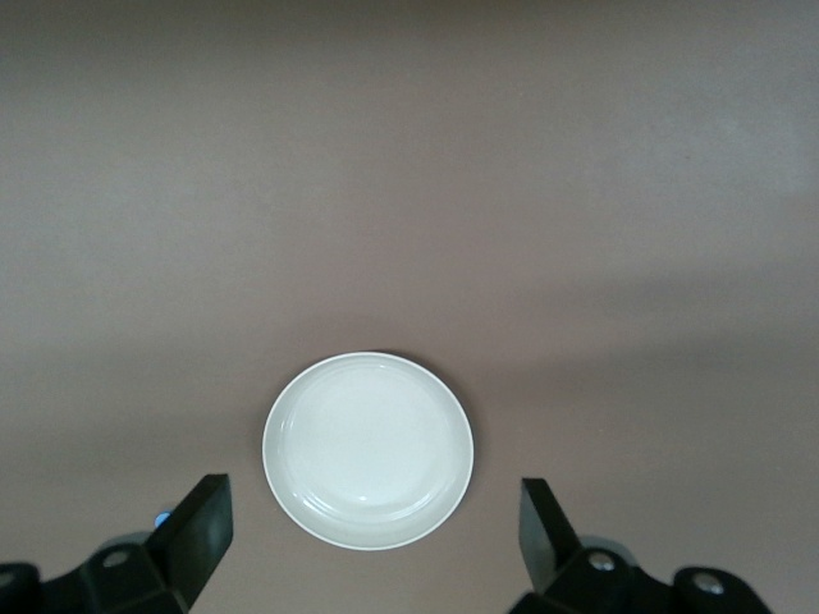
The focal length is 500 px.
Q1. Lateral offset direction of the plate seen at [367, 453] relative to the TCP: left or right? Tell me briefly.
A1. My answer: left.

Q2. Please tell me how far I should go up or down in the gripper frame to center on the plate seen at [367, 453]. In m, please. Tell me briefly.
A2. Go 0.116 m down.

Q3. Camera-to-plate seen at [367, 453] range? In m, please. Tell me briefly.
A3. Estimated at 0.480 m.

